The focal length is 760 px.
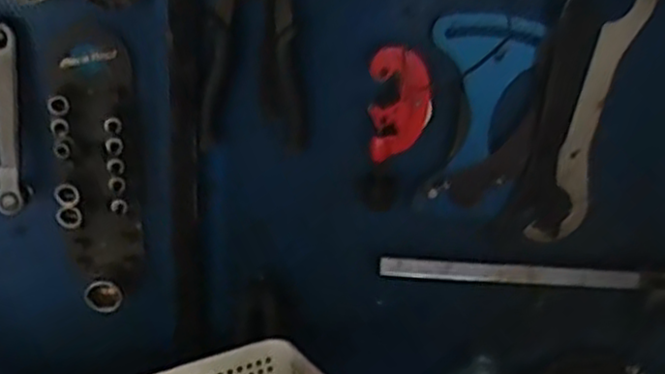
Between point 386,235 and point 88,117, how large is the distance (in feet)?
0.965

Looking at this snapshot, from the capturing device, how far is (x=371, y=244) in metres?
0.739

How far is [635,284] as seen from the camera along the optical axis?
0.776 meters

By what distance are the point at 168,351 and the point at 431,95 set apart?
1.181 ft

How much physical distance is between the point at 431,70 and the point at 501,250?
0.676 feet

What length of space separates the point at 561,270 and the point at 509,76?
212 mm

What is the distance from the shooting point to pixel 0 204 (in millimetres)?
659

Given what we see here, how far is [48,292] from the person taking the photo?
73.1cm

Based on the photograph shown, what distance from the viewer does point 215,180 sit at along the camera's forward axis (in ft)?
2.304

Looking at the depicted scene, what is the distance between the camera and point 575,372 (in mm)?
820

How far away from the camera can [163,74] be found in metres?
0.649

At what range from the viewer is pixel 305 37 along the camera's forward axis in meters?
0.644

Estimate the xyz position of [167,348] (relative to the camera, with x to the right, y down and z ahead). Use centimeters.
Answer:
(-16.4, 16.0, 75.8)

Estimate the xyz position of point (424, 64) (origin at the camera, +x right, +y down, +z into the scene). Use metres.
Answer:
(0.080, -0.106, 0.664)

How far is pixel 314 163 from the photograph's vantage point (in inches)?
27.69

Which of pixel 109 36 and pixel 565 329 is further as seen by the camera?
pixel 565 329

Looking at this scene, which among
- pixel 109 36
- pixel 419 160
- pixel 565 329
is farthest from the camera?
pixel 565 329

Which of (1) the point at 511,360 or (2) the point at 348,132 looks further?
(1) the point at 511,360

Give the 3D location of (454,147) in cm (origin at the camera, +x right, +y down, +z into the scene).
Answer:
(11.3, -3.6, 70.5)

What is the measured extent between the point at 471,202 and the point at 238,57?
0.842 feet

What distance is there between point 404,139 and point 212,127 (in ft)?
0.562

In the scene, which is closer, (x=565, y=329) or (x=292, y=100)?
(x=292, y=100)

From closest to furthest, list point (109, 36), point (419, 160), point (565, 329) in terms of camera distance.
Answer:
point (109, 36) < point (419, 160) < point (565, 329)
